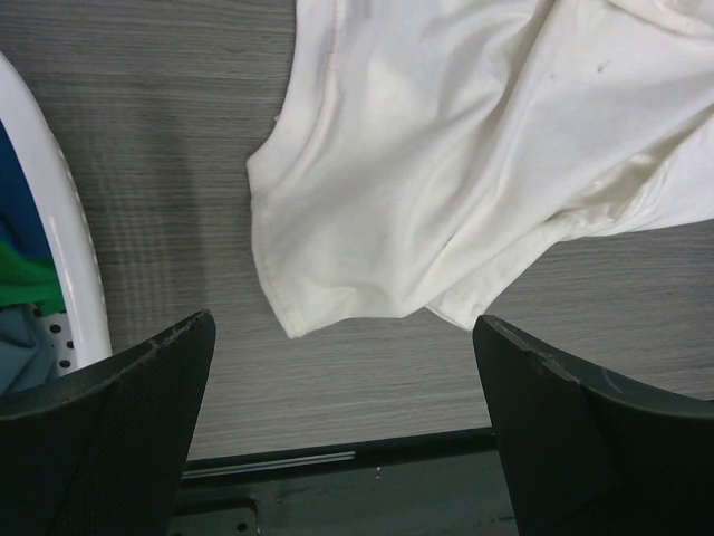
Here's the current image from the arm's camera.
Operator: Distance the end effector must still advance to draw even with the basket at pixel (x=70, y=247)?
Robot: 3.0 centimeters
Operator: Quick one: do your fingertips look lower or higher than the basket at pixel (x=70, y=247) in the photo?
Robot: lower
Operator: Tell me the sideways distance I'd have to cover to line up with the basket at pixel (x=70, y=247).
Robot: left: 10.4 centimeters
